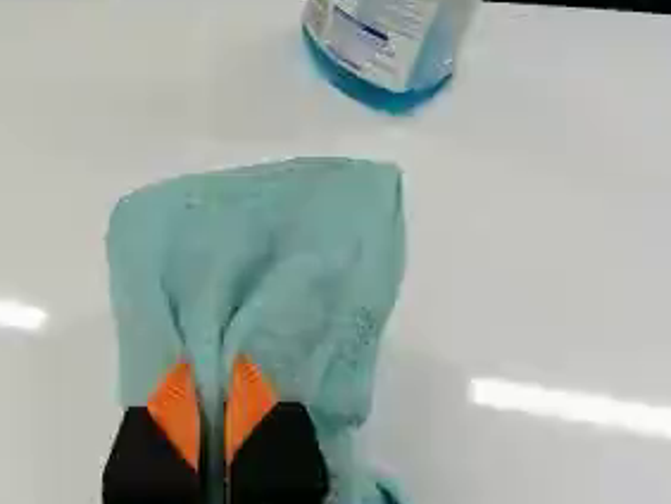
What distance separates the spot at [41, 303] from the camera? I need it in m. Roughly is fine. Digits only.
0.29

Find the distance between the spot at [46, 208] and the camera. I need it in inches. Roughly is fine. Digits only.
13

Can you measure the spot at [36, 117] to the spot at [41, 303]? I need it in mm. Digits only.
148

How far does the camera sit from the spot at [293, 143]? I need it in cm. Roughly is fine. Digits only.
38

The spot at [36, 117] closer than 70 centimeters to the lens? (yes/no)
Yes

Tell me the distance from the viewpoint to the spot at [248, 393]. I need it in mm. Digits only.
142

